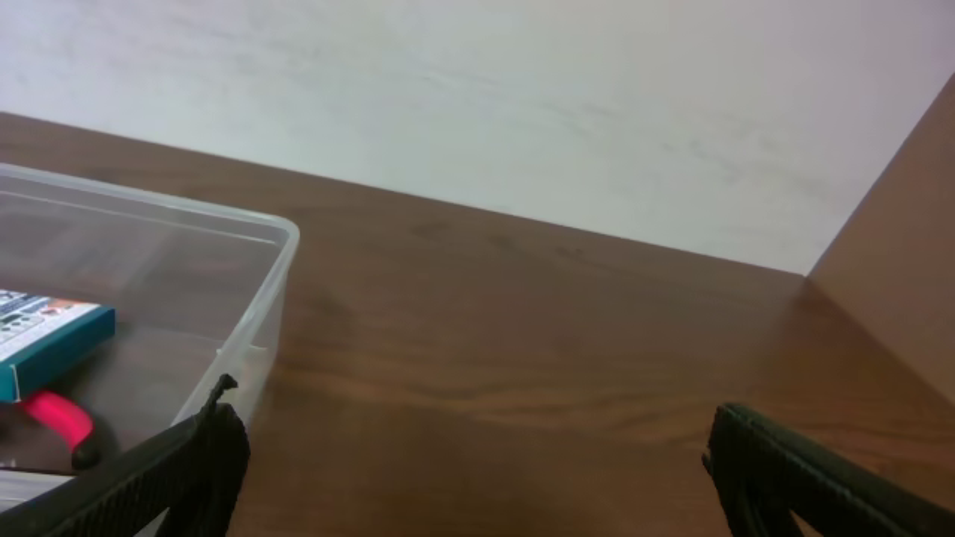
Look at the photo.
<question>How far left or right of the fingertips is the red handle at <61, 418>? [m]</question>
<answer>0.210 meters left, more or less.</answer>
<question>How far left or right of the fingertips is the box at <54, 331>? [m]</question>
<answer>0.229 meters left, more or less.</answer>
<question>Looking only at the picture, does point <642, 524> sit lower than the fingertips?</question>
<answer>Yes.</answer>
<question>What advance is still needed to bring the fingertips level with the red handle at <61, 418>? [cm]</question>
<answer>Looks like 11.6 centimeters.</answer>
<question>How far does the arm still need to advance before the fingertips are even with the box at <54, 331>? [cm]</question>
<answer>Estimated 14.9 centimeters.</answer>
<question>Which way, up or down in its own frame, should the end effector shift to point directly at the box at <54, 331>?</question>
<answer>Go down.</answer>
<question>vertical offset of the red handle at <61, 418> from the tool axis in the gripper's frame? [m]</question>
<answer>Move 0.101 meters down.</answer>
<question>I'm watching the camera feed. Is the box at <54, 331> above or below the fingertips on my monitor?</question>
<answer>The box at <54, 331> appears above the fingertips in the 2D image.</answer>
